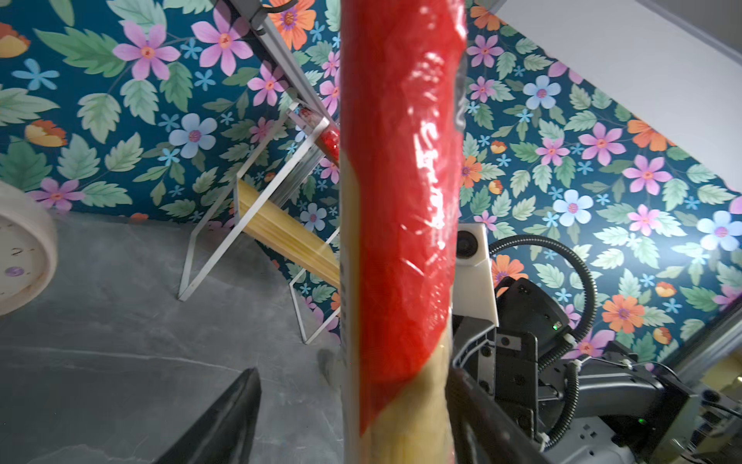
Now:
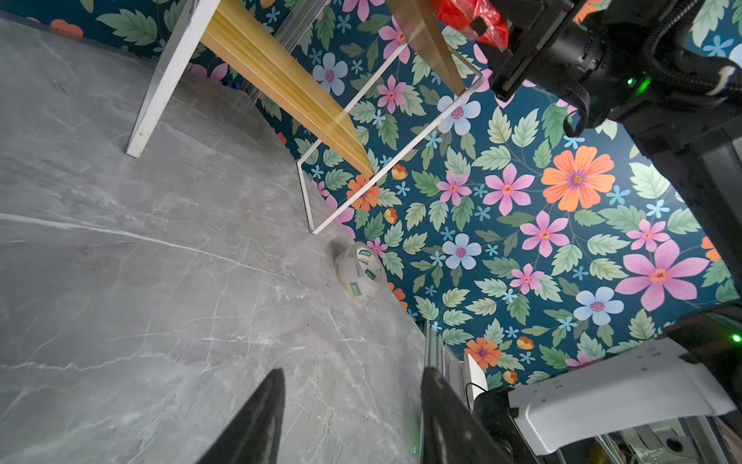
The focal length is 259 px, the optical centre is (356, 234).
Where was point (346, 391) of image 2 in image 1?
out of view
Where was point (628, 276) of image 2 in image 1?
hidden
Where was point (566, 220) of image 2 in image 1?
hidden
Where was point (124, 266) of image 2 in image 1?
[181, 384]
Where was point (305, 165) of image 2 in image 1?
[296, 284]
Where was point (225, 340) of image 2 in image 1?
hidden
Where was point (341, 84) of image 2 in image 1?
[322, 222]
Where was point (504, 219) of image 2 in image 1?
hidden
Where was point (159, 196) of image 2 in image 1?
[198, 328]
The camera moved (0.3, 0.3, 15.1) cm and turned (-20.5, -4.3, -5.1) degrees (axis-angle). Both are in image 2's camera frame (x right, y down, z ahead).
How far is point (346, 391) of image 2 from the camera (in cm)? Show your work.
In image 1: out of view, so can't triangulate
Estimated depth ≈ 35.2 cm
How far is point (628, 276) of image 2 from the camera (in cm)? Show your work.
In image 1: hidden, so can't triangulate
Estimated depth ≈ 53.6 cm
